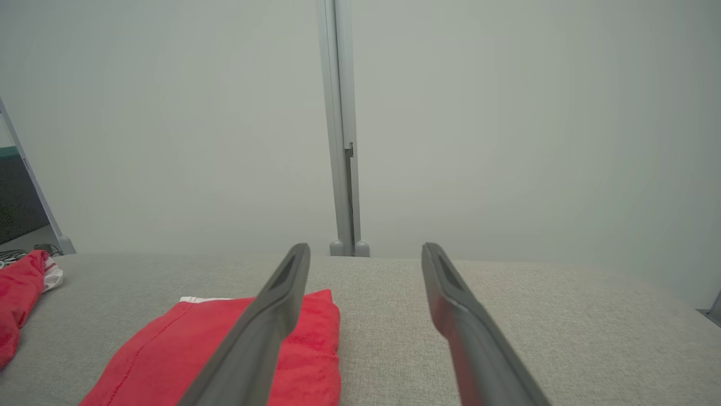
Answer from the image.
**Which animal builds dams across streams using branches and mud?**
The beaver

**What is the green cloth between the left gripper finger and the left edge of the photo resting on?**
The cloth there is red, on a grey surface.

**I'd like to know which is nearer the camera: the spot at column 96, row 273 or the spot at column 88, row 200.**
spot at column 96, row 273

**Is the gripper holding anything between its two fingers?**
No, there is nothing held between the fingers.

**Could you check which is nearer to the camera, the spot at column 253, row 219 or the spot at column 408, row 337?**
spot at column 408, row 337

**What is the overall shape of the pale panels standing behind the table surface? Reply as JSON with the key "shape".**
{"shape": "rectangular"}

**depth from camera for the spot at pixel column 185, row 349
I need it in cm. Digits only.**
20.5

**Need depth of the spot at column 180, row 188 from the camera. I need it in cm. Digits only.**
78.1

